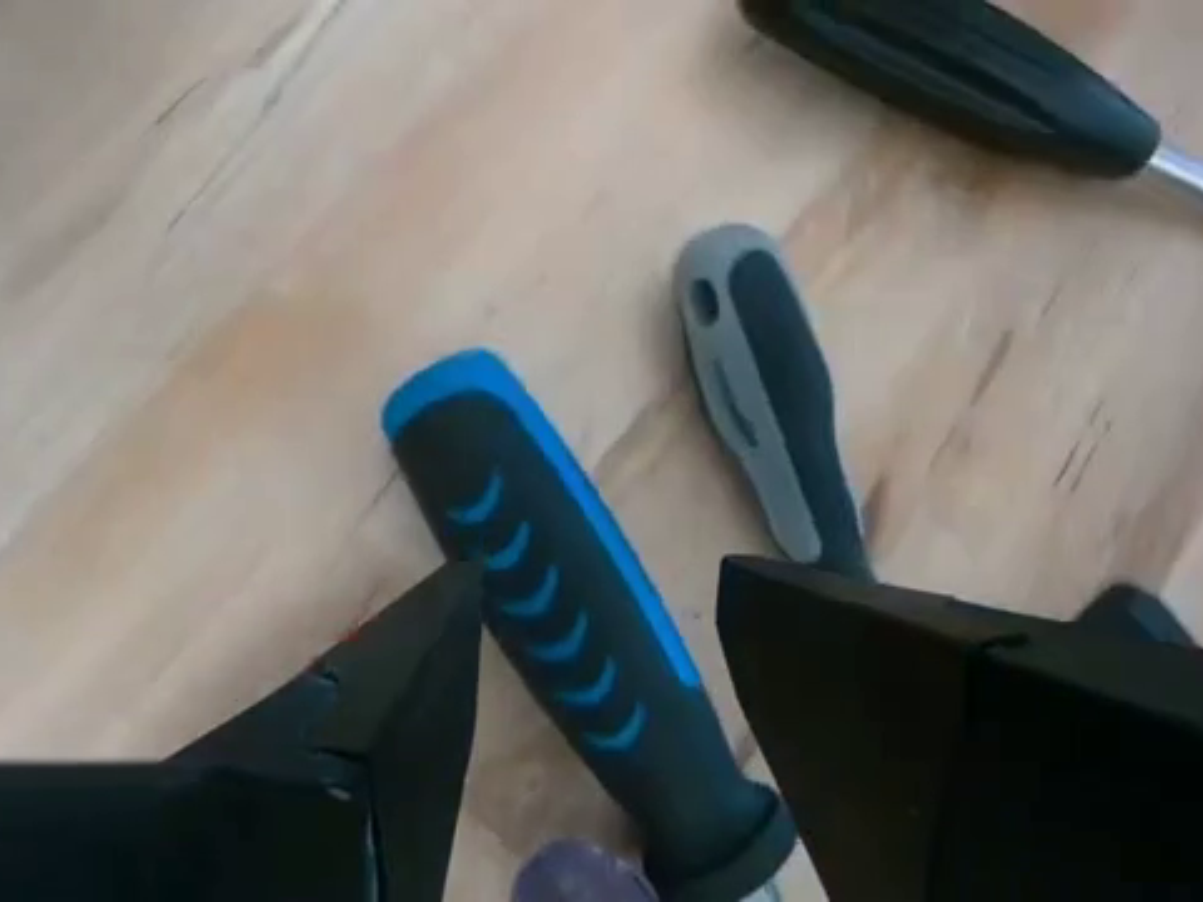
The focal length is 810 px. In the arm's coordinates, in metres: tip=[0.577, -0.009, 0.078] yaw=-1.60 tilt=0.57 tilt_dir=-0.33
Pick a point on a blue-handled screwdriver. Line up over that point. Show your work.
Blue-handled screwdriver: at (557, 602)
Where the gripper would land: (537, 604)
Offset right in the picture ≈ 0.004 m
Offset up in the picture ≈ 0.000 m
Picture right, in the arm's axes = (cos(yaw), sin(yaw)) = (cos(-1.60), sin(-1.60)) = (-0.029, -1.000)
Picture up, in the arm's axes = (-sin(yaw), cos(yaw)) = (1.000, -0.029)
Move = offset right · picture right + offset up · picture up = 0.004 · (-0.029, -1.000) + 0.000 · (1.000, -0.029) = (0.000, -0.004) m
Goal = tip + move = (0.577, -0.009) + (0.000, -0.004) = (0.577, -0.013) m
Distance to move = √(0.000² + (-0.004)²) = 0.004 m
Lined up before moving (within 0.02 m)? 0.004 < 0.02, so yes
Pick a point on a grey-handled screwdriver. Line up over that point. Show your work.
Grey-handled screwdriver: at (770, 414)
Where the gripper would land: (537, 604)
Offset right in the picture ≈ 0.055 m
Offset up in the picture ≈ 0.041 m
Picture right, in the arm's axes = (cos(yaw), sin(yaw)) = (cos(-1.60), sin(-1.60)) = (-0.029, -1.000)
Picture up, in the arm's axes = (-sin(yaw), cos(yaw)) = (1.000, -0.029)
Move = offset right · picture right + offset up · picture up = 0.055 · (-0.029, -1.000) + 0.041 · (1.000, -0.029) = (0.039, -0.056) m
Goal = tip + move = (0.577, -0.009) + (0.039, -0.056) = (0.616, -0.065) m
Distance to move = √(0.039² + (-0.056)²) = 0.068 m
Lined up before moving (within 0.02 m)? 0.068 ≥ 0.02, so no
